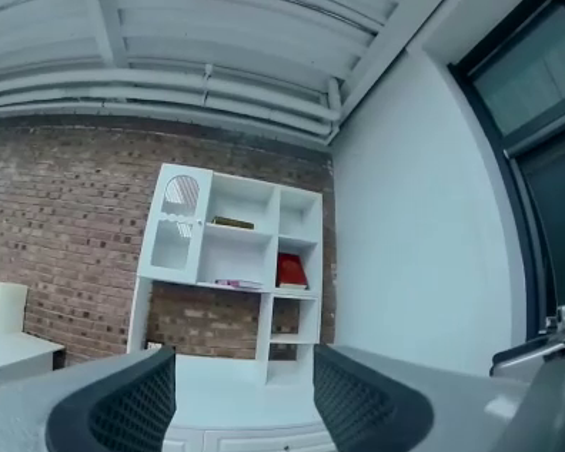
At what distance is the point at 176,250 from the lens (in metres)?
1.008

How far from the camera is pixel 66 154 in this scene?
3.822 ft

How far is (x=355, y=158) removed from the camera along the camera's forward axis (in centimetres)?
166.5

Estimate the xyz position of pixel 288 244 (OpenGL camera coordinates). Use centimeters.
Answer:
(4.2, -11.7, -136.3)

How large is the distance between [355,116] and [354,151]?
325 mm

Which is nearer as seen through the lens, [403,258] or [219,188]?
[403,258]

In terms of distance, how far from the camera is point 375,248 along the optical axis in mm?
1340

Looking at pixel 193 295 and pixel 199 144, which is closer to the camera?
pixel 193 295

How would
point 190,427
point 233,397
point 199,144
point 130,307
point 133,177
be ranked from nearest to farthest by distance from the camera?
point 190,427
point 233,397
point 130,307
point 133,177
point 199,144

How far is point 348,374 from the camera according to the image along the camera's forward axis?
2.77 inches

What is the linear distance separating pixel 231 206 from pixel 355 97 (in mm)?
1283

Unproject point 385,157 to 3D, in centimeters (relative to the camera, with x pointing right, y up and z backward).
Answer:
(68.2, 45.1, -135.7)

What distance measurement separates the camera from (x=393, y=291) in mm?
1145

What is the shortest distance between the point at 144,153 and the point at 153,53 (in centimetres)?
85.2

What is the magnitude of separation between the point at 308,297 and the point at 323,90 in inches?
67.44

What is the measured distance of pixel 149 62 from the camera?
135.4cm

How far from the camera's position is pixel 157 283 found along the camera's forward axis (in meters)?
1.181

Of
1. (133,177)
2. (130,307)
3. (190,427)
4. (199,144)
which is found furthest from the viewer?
(199,144)

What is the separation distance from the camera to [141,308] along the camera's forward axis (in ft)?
3.168

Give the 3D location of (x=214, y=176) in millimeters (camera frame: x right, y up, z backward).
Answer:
(-397, 302, -1227)

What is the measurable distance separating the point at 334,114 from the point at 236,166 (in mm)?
835

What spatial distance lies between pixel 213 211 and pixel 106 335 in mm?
1072

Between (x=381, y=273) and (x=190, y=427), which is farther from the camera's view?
(x=381, y=273)
